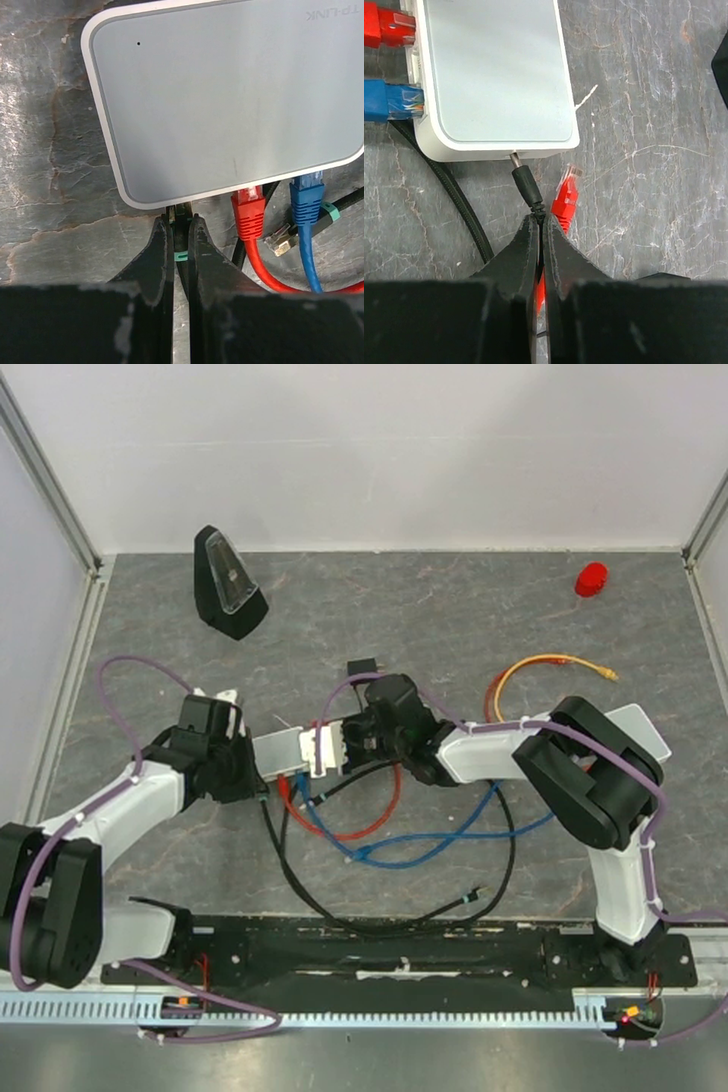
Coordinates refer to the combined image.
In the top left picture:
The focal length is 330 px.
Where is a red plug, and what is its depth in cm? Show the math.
Location: (249, 208)
Endpoints: (235, 217), (265, 211)
Size in the image = sqrt((265 - 235)^2 + (217 - 211)^2) = 31 px
Actual size ≈ 1.3 cm
Distance from the camera = focal length * actual size / size in the image = 330 * 1.3 / 31 = 13.8 cm
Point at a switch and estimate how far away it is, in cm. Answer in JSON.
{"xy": [233, 99], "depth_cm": 11.3}
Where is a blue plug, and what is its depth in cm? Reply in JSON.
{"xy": [307, 198], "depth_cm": 14.9}
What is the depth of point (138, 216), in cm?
15.7
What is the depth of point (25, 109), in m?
0.12
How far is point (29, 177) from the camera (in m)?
0.13
